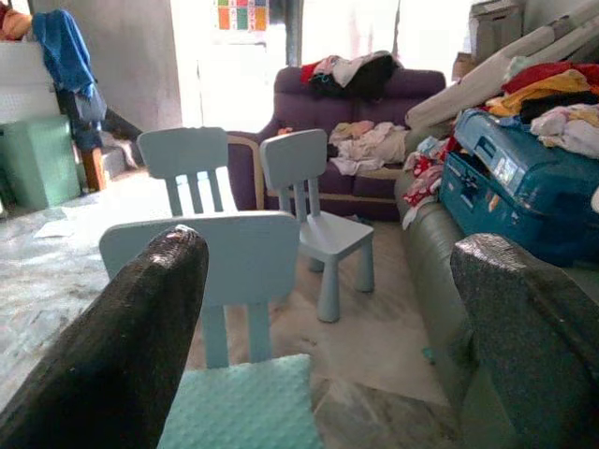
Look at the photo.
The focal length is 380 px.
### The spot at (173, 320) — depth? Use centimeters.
About 7.5 cm.

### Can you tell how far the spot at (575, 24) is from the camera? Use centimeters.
About 135.4 cm.

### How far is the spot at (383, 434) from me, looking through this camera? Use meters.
About 0.905 m.

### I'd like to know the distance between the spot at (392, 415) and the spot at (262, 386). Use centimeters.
About 48.1 cm.

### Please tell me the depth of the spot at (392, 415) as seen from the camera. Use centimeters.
About 95.0 cm.

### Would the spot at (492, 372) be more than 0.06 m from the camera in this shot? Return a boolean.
True

